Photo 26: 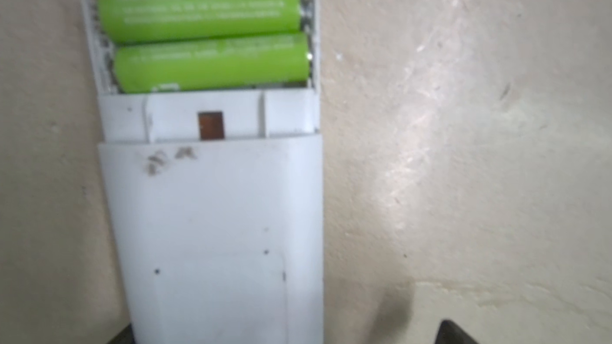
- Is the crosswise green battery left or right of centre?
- left
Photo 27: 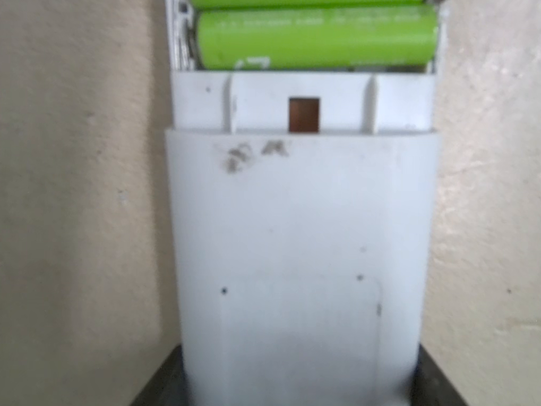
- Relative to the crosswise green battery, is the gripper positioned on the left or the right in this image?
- left
